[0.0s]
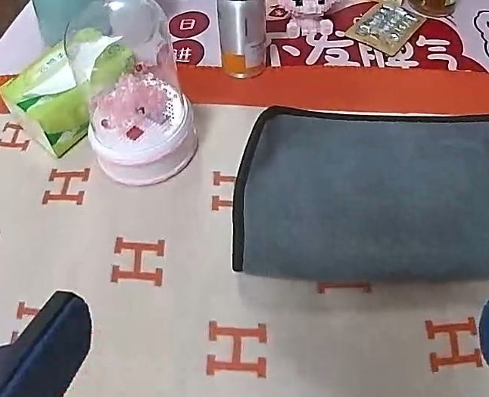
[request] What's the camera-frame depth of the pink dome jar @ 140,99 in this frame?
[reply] 0.399 m
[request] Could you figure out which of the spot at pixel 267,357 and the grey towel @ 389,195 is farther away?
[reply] The grey towel @ 389,195
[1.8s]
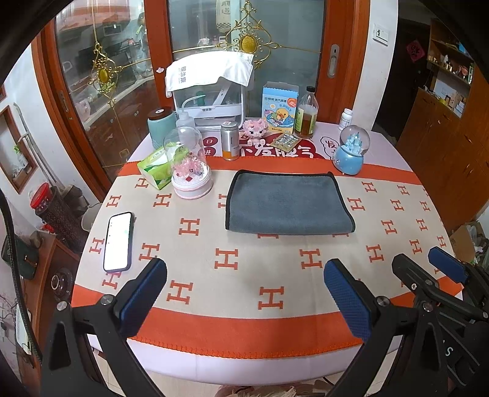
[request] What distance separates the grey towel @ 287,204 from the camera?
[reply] 0.438 m
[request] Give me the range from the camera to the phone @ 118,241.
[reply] 0.374 m
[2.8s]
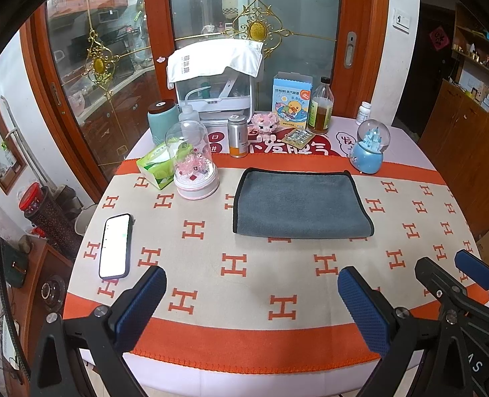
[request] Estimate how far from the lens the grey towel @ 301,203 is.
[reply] 0.437 m
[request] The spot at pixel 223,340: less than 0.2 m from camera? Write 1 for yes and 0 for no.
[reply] 0
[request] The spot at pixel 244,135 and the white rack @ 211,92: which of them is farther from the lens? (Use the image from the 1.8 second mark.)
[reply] The spot at pixel 244,135
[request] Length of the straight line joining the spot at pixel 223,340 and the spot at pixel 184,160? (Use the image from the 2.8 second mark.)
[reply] 0.347 m
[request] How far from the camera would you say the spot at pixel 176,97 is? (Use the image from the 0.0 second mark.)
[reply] 0.439 m
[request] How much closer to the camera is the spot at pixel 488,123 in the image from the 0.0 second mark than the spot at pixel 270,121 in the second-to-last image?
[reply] 0.200 m
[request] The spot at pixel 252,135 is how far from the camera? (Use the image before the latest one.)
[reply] 0.584 m
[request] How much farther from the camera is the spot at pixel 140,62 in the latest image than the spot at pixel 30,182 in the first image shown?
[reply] 0.204 m
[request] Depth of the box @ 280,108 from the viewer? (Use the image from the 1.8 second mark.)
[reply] 0.588 m
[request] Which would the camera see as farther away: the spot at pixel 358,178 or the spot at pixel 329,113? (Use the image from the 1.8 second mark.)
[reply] The spot at pixel 329,113
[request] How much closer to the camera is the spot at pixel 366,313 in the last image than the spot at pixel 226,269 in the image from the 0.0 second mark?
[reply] 0.319 m
